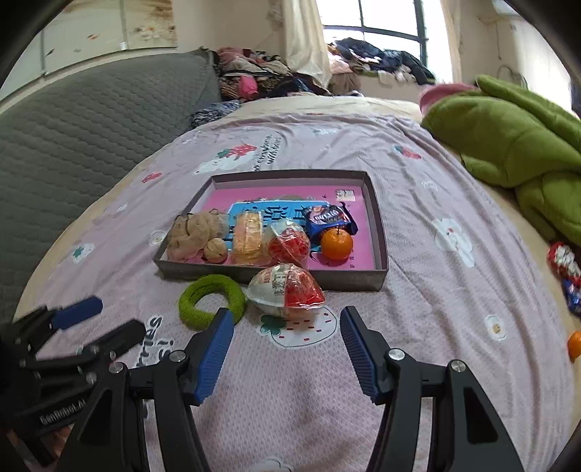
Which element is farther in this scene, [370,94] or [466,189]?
[370,94]

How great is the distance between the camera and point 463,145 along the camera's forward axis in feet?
1.43

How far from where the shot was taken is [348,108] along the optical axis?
0.91 metres

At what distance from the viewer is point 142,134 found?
74.6 cm

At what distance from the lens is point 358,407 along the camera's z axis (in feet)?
0.48

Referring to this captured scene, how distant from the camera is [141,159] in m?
0.76

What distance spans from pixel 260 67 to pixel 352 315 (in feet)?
6.82

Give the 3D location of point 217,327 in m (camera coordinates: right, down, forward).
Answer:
(-0.033, 0.034, 0.097)

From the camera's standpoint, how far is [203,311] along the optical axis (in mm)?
212

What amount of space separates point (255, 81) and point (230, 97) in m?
0.27

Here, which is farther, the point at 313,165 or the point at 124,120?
the point at 124,120

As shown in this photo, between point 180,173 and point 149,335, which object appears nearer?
point 149,335

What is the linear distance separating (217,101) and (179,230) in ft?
5.11

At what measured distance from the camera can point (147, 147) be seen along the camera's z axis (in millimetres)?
787

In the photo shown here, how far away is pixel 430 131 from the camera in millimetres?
534

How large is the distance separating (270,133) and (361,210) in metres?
0.46

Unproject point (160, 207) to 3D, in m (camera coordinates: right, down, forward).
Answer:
(-0.270, -0.098, 0.408)

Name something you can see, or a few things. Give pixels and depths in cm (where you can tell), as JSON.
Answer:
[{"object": "wrapped egg-shaped snack", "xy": [287, 288], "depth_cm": 19.1}, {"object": "blue cookie pack", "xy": [328, 216], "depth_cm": 28.9}, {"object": "green fuzzy ring", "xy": [213, 301]}, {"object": "red snack bag", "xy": [288, 246], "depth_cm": 23.3}, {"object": "candy pack", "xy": [564, 265]}, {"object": "pink floor", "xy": [361, 223]}]
